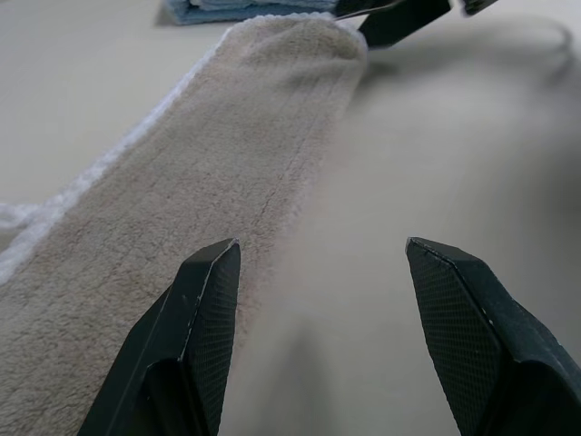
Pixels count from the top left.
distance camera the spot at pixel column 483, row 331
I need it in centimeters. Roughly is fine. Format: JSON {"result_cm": 6}
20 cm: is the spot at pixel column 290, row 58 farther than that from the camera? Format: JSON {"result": true}
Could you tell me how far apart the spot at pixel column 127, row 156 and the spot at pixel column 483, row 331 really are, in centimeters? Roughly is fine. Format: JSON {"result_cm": 18}
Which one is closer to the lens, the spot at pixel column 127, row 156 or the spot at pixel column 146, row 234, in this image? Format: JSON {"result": "spot at pixel column 146, row 234"}
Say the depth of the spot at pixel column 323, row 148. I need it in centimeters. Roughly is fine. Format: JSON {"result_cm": 19}
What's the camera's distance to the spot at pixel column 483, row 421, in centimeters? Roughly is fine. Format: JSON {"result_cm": 6}
